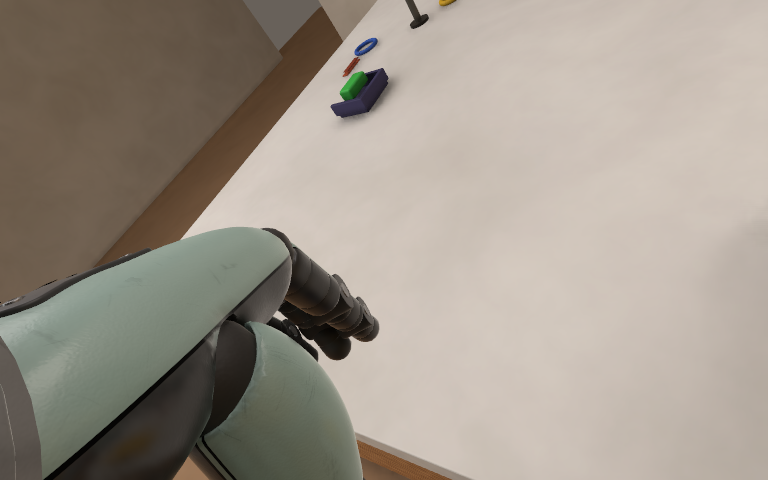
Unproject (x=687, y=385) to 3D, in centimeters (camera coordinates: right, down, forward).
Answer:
(24.7, 11.8, 36.4)

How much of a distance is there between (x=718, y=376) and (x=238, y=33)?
5170mm

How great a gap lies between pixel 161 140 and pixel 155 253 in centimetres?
453.9

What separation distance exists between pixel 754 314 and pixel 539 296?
180 mm

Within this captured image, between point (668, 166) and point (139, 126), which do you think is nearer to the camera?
point (668, 166)

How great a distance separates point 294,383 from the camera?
87 mm

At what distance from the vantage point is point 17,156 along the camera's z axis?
3.290 meters

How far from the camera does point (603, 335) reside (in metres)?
0.425

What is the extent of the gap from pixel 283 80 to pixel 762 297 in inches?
181.94

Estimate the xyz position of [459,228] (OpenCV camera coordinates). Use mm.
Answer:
(105, -16, 622)

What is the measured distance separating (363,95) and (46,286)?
3.241 feet

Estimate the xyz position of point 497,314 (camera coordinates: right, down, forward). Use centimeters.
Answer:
(12.6, 8.3, 49.9)

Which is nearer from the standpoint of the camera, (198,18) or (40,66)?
(40,66)

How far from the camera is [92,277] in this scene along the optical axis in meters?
0.079

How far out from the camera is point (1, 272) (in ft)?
10.604

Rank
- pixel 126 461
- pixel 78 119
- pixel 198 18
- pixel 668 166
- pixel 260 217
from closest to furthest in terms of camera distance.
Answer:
1. pixel 126 461
2. pixel 668 166
3. pixel 260 217
4. pixel 78 119
5. pixel 198 18

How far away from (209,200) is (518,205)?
313.9 centimetres

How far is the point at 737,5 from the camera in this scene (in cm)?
63.5

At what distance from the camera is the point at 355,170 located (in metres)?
0.880

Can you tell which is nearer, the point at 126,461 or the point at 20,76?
the point at 126,461

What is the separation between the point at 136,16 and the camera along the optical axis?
3.896 m

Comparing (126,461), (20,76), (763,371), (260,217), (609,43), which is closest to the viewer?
(126,461)

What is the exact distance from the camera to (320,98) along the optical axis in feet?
4.116
